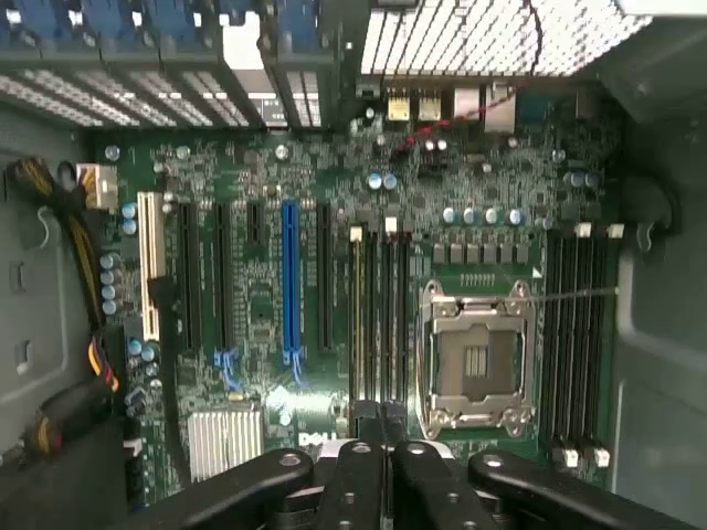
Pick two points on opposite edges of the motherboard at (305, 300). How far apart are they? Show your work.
Actual size ≈ 31.5 cm
Edges: (104, 310), (611, 287)
Size in pixels = sqrt((611 - 104)^2 + (310 - 287)^2) = 508 px
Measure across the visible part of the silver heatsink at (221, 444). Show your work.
Actual size ≈ 4.6 cm
Edges: (189, 447), (263, 442)
Size in pixels = sqrt((263 - 189)^2 + (447 - 442)^2) = 74 px
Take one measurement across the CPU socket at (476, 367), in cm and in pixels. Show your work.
Actual size ≈ 8.4 cm
Edges: (476, 296), (476, 426)
Size in pixels = 426 - 296 = 130 px
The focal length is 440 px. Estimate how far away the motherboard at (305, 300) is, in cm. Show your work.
Distance = focal length * actual size / size in pixels = 440 * 31.5 / 508 = 27.3 cm
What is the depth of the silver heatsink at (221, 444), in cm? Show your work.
Distance = focal length * actual size / size in pixels = 440 * 4.6 / 74 = 27.4 cm
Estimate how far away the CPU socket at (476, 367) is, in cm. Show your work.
Distance = focal length * actual size / size in pixels = 440 * 8.4 / 130 = 28.4 cm
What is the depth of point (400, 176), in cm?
26.6
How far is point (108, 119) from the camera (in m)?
0.232
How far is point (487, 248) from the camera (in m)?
0.265
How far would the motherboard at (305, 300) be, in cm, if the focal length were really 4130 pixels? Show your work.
Distance = focal length * actual size / size in pixels = 4130 * 31.5 / 508 = 256.1 cm
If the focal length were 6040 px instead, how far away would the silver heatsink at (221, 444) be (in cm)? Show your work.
Distance = focal length * actual size / size in pixels = 6040 * 4.6 / 74 = 375.5 cm
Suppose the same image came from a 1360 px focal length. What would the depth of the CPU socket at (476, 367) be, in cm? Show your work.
Distance = focal length * actual size / size in pixels = 1360 * 8.4 / 130 = 87.9 cm
